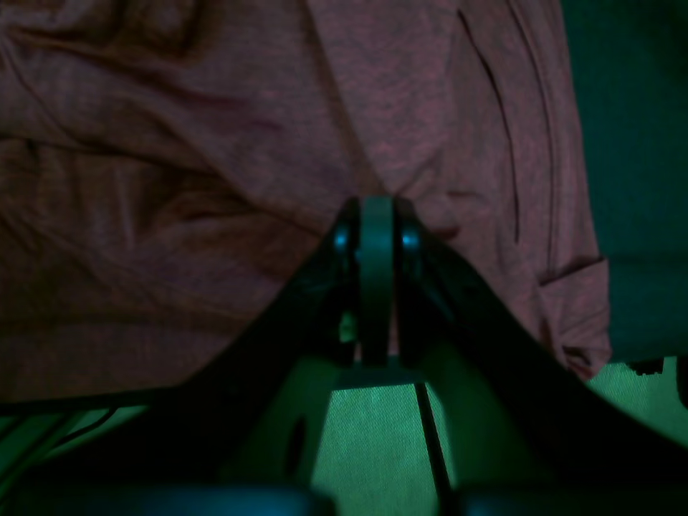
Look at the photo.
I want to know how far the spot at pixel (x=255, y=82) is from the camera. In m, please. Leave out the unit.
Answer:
0.151
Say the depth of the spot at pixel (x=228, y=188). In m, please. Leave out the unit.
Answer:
0.162
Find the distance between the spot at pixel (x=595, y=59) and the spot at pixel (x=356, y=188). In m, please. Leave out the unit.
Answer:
0.105
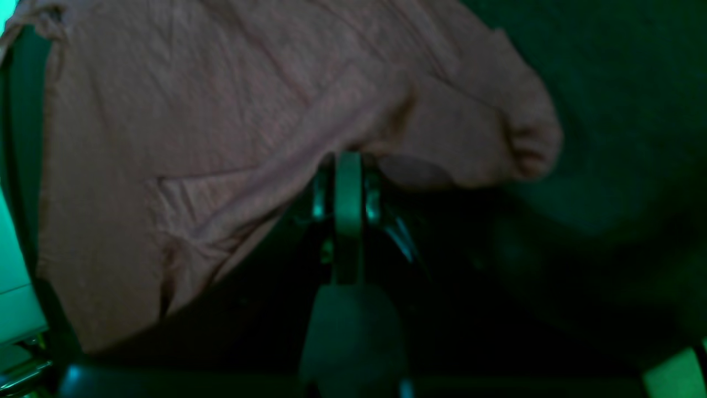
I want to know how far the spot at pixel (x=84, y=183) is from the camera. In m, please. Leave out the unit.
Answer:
0.331
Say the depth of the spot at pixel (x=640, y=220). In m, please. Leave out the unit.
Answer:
0.100
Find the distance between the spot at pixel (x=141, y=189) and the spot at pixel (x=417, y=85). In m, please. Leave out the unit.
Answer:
0.260
